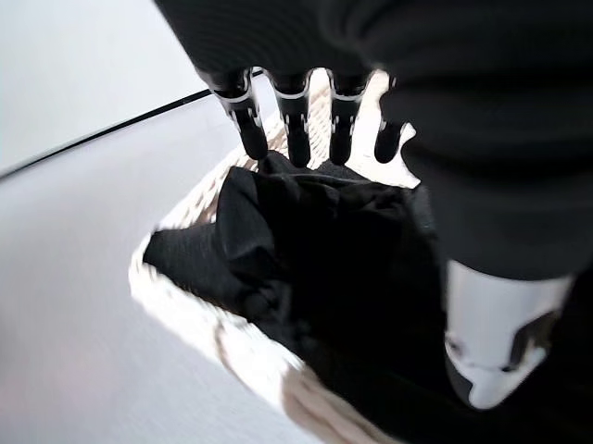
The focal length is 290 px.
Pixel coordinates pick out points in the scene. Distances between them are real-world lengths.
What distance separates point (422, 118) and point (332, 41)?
0.091ft

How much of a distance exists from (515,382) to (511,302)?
0.039 metres

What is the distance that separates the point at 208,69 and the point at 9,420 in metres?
0.335

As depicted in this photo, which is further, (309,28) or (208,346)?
(208,346)

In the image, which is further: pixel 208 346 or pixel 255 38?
pixel 208 346

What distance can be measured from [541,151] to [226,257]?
15.7cm

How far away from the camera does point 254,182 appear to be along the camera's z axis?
0.178m

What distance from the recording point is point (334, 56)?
73 mm

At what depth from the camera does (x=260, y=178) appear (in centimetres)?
18.0

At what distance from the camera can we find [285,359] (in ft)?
0.525

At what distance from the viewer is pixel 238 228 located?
174 mm

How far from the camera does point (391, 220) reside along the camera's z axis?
7.14 inches

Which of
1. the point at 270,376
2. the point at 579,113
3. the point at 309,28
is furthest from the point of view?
the point at 270,376

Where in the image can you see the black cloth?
(315, 240)

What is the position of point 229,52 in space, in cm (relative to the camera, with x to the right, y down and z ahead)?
(-1.9, -4.9, 7.6)

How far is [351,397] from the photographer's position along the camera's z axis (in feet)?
0.478

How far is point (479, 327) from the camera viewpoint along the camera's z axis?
0.077 metres

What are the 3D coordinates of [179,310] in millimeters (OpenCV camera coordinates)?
(-79, 46, 186)
